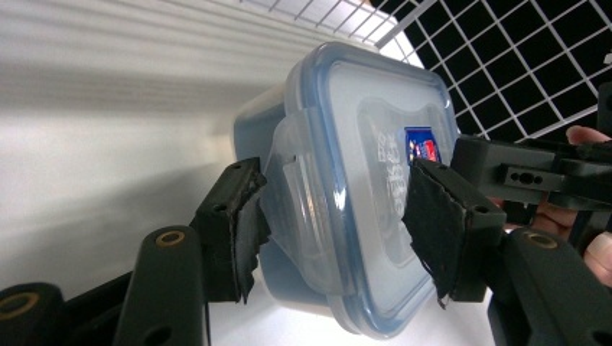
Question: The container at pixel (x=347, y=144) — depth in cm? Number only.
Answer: 8.2

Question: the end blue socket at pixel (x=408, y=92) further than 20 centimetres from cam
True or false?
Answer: not visible

